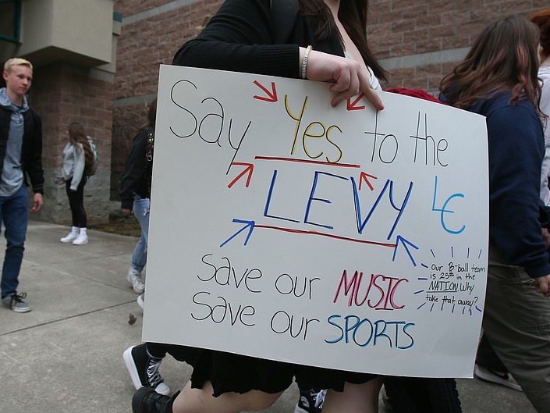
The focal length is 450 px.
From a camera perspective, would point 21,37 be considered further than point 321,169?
Yes

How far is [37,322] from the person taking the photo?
327 cm

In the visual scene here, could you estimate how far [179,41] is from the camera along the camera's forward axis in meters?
9.58

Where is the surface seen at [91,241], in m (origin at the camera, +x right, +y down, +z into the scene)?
(-2.92, 0.56, 6.93)

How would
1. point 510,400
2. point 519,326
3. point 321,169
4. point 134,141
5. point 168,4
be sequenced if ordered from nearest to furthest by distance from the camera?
point 321,169, point 519,326, point 510,400, point 134,141, point 168,4

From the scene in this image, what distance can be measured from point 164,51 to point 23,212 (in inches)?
288

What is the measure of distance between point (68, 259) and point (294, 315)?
16.3 ft

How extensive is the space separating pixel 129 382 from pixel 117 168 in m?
8.70

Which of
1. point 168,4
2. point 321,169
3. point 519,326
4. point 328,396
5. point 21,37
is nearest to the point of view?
point 321,169

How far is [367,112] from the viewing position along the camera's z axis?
4.02 feet

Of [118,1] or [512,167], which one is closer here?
[512,167]

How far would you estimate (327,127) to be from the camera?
120 cm

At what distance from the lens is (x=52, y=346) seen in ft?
9.49

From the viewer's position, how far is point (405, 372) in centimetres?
132

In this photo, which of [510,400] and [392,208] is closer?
[392,208]

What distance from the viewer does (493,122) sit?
1701 mm

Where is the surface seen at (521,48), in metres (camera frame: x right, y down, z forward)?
(0.95, -0.62, 1.86)

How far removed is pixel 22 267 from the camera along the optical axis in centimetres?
490

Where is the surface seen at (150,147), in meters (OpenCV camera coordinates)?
(-0.79, -0.38, 2.76)

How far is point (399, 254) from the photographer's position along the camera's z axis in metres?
1.28

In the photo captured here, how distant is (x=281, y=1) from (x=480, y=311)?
3.61 feet

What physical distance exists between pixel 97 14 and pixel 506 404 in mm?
8741

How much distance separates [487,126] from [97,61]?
8.30m
